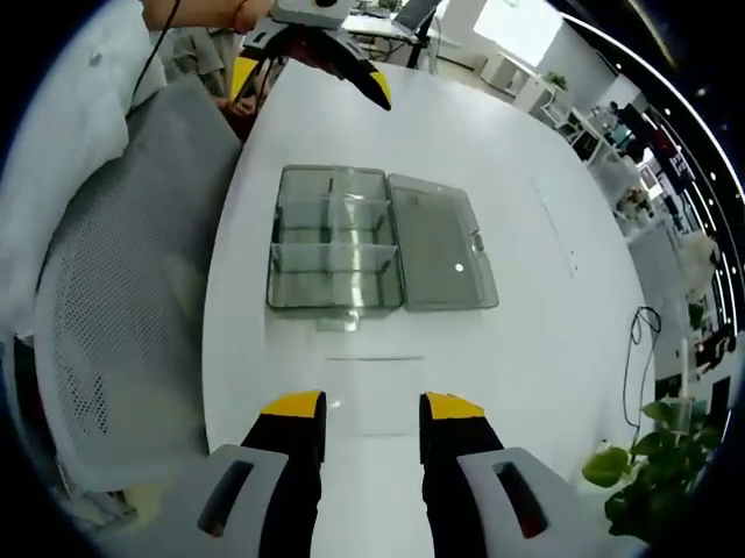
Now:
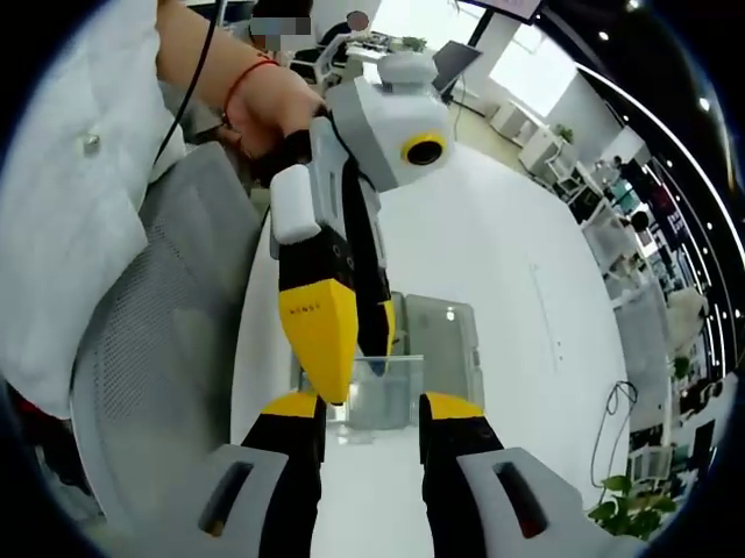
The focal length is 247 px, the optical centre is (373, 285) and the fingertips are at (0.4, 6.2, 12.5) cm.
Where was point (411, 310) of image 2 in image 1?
[396, 192]
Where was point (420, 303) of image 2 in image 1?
[406, 184]
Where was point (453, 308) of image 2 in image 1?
[443, 190]
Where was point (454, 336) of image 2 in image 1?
[449, 217]
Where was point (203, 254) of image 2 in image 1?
[181, 167]
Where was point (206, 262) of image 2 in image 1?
[184, 175]
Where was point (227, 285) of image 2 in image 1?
[205, 206]
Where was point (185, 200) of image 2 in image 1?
[165, 120]
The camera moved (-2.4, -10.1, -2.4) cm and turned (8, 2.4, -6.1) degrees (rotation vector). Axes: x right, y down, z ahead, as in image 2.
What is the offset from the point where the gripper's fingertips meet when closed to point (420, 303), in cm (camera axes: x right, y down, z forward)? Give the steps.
In image 1: (406, 184)
Lens distortion: too large to triangulate
Depth ≈ 32.0 cm
Right of the camera ≈ 6.2 cm
Down from the camera ≈ 2.5 cm
From the fingertips = (right, down, depth) - fingertips = (6.2, 2.5, 32.0) - (0.4, 6.2, 12.5) = (5.8, -3.7, 19.5) cm
Between the fingers? no
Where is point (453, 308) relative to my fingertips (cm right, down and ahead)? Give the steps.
In image 1: (443, 190)
Lens distortion: too large to triangulate
Depth ≈ 33.7 cm
Right of the camera ≈ 11.3 cm
Down from the camera ≈ 3.3 cm
From the fingertips = (right, down, depth) - fingertips = (11.3, 3.3, 33.7) - (0.4, 6.2, 12.5) = (10.9, -2.9, 21.2) cm
Between the fingers? no
